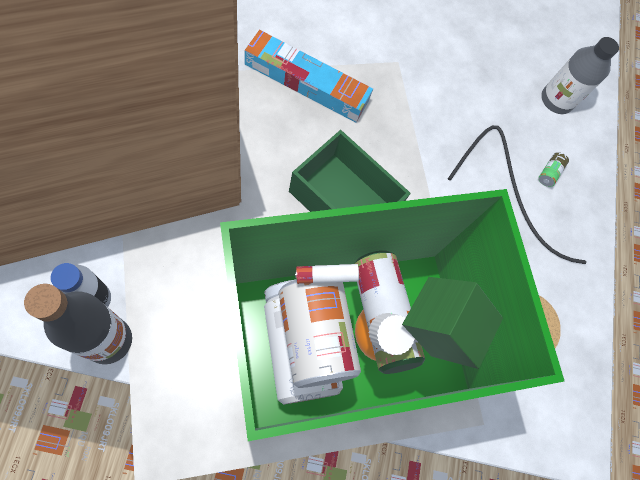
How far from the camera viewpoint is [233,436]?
2.176 ft

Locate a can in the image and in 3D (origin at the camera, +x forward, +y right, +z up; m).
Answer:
(386,299), at (0.604, 0.074, -0.066)

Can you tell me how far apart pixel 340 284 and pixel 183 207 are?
0.247 metres

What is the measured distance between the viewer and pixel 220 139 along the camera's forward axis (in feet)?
1.884

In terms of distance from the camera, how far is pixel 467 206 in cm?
58.0

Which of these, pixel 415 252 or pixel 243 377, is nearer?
pixel 243 377

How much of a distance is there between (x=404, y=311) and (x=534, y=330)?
5.35 inches

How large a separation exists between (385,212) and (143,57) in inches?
10.57

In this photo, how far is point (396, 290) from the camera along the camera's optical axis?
24.04 inches

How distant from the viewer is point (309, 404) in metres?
0.684

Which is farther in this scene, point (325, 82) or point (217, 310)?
point (325, 82)

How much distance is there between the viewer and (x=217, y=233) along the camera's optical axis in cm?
74.4

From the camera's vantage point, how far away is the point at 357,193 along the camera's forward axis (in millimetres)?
787

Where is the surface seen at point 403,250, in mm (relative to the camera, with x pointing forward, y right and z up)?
(709, 109, -14)

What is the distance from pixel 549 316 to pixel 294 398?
1.277 feet

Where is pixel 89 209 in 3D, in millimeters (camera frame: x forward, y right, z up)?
(627, -267, 35)

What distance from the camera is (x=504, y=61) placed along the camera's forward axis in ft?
2.969

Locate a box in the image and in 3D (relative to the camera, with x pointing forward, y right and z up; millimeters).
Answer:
(307, 76), at (802, -19, 242)

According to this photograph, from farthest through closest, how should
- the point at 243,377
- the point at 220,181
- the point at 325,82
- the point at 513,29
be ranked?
the point at 513,29 → the point at 325,82 → the point at 220,181 → the point at 243,377
